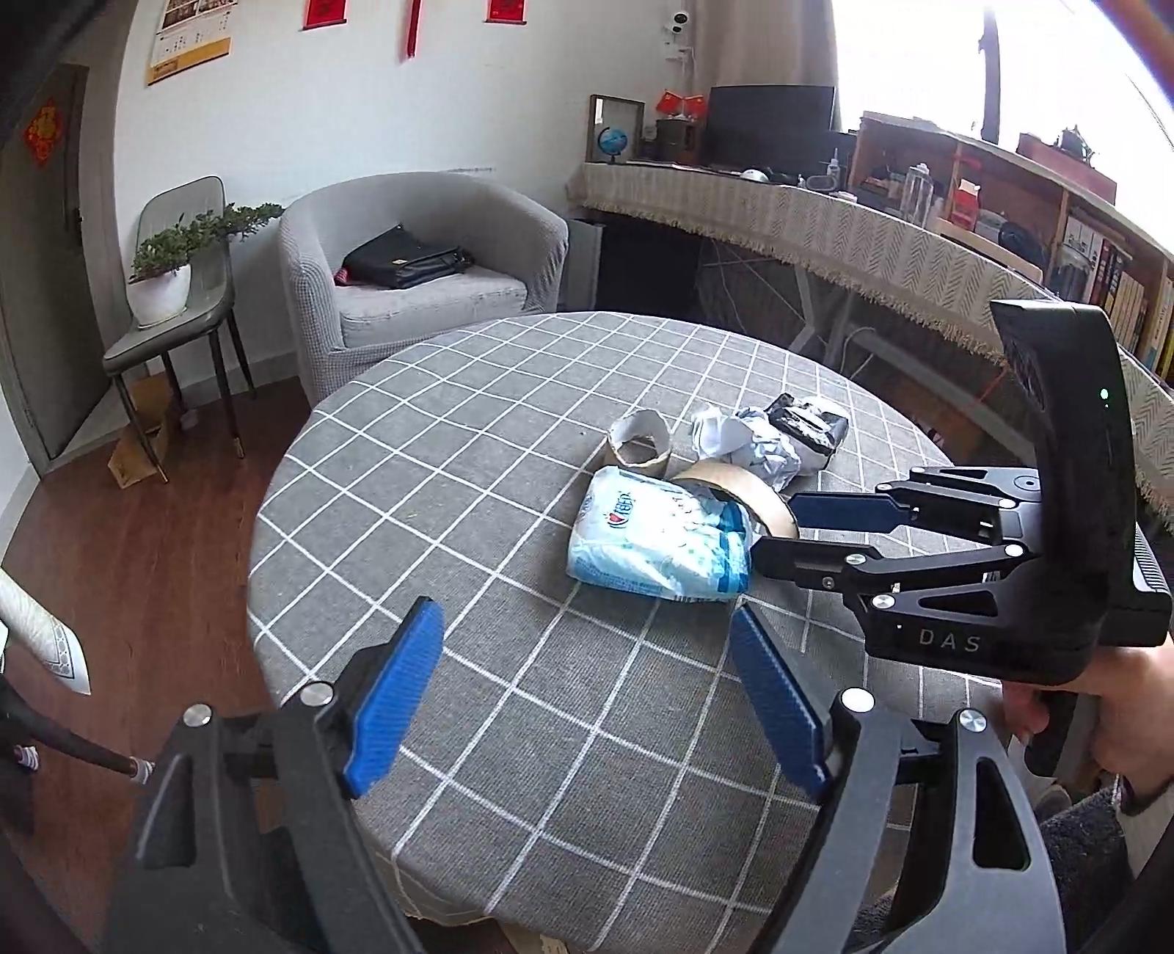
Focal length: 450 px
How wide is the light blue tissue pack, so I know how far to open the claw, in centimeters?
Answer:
7.1 cm
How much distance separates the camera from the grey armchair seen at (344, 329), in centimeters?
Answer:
84.6 cm
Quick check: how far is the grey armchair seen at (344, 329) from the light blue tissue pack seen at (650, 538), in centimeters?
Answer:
94.2 cm
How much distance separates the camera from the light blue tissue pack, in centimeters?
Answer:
17.1 cm
